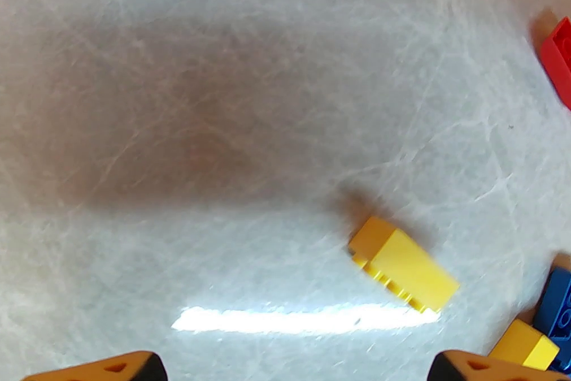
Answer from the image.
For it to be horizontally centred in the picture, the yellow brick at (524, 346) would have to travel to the left.
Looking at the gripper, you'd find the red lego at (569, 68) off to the right in this shot.
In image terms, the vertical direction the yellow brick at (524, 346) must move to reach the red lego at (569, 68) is up.
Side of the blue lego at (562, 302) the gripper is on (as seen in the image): left
